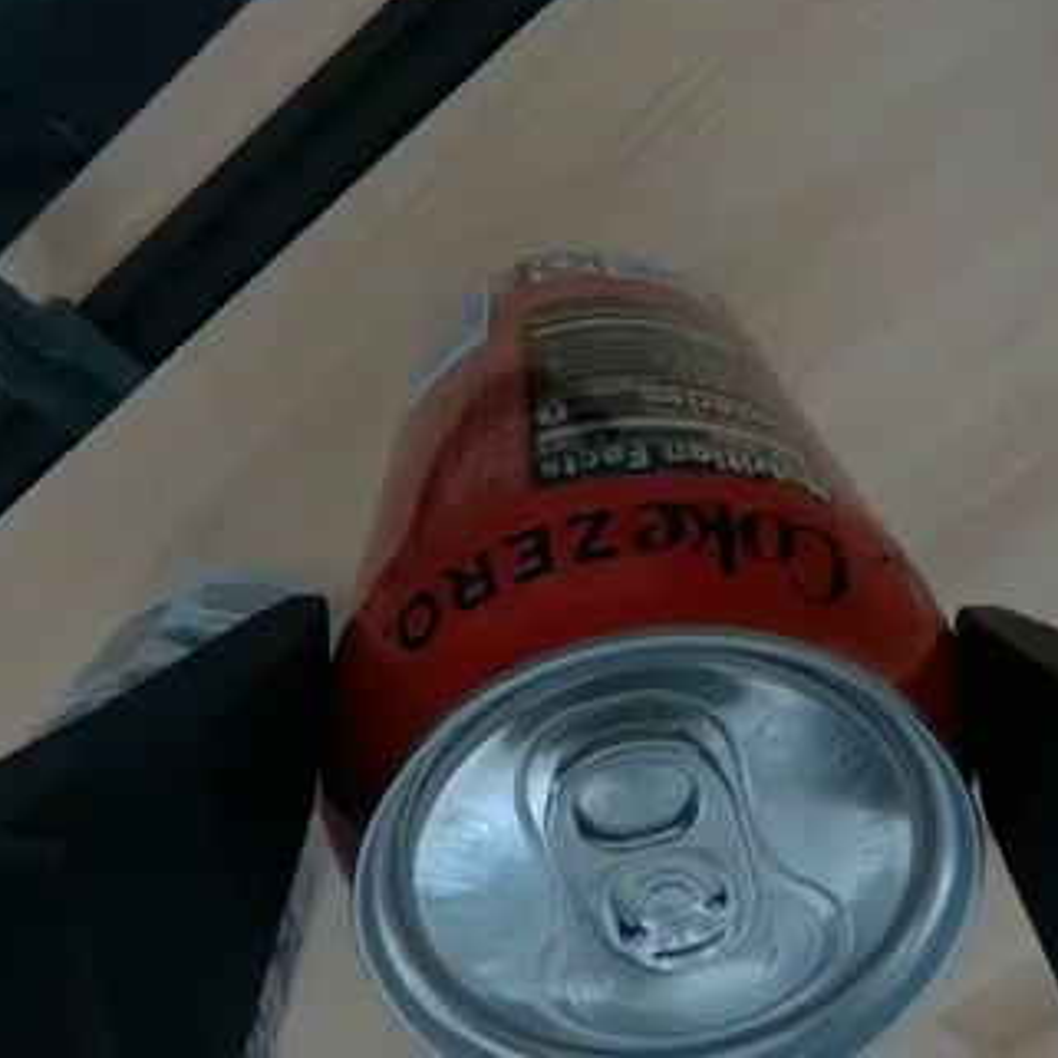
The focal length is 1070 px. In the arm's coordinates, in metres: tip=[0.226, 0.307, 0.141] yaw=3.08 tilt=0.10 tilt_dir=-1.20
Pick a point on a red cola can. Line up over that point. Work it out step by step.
Red cola can: pixel (647, 561)
Where the gripper would land: (672, 661)
Gap right in the image ≈ -0.003 m
Gap up in the image ≈ 0.016 m
Image right, in the arm's axes = (cos(yaw), sin(yaw)) = (cos(3.08), sin(3.08)) = (-0.998, 0.062)
Image up, in the arm's axes = (-sin(yaw), cos(yaw)) = (-0.062, -0.998)
Move = gap right × image right + gap up × image up = -0.003 × (-0.998, 0.062) + 0.016 × (-0.062, -0.998) = (0.002, -0.016) m
Target = tip + move = (0.226, 0.307) + (0.002, -0.016) = (0.228, 0.291) m
Length of the move = √(0.002² + (-0.016)²) = 0.016 m
Lined up to begin with (within 0.02 m)? 0.016 < 0.02, so yes
